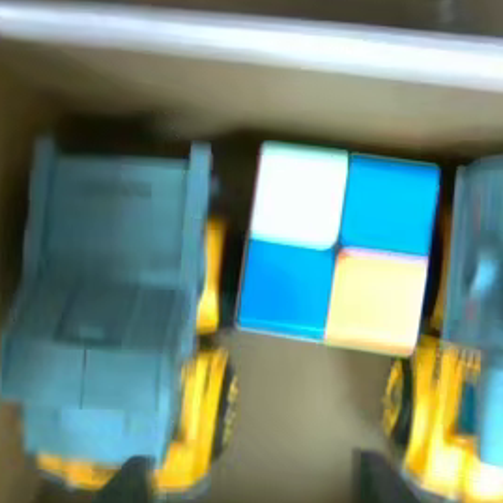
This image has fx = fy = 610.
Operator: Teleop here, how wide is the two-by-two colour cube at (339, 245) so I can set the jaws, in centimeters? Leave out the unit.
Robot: 5
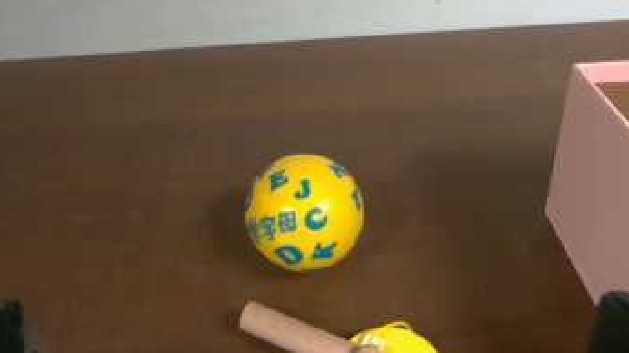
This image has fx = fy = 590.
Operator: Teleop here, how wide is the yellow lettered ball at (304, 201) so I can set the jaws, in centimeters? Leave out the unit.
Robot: 7
